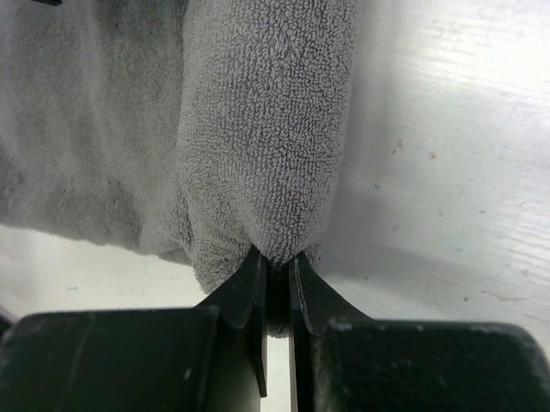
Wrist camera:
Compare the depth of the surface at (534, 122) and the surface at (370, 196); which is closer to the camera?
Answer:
surface at (534, 122)
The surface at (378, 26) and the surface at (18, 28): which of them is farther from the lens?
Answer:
surface at (18, 28)
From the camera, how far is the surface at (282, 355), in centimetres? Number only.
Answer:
21.3
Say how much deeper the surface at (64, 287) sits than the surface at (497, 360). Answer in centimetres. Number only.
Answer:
27.8
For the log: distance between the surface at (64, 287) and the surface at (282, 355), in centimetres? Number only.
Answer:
22.4
